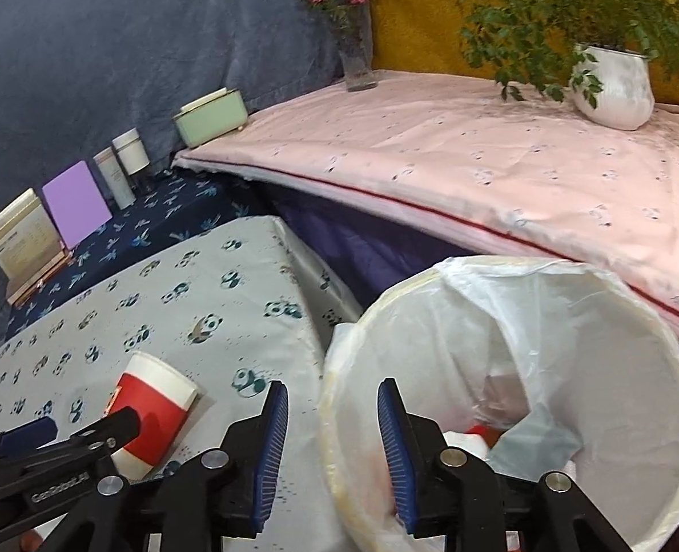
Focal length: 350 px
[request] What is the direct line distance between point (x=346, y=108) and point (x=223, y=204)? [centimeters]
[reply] Around 36.4 centimeters.
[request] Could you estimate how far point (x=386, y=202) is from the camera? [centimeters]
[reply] Around 36.6 centimeters.
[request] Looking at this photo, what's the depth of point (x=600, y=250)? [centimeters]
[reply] Around 21.5 centimeters.
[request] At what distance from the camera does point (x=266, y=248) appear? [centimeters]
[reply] Around 40.5 centimeters.
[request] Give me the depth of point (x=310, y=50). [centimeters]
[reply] Around 102.7 centimeters.
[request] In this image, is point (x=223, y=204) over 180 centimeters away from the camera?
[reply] No.
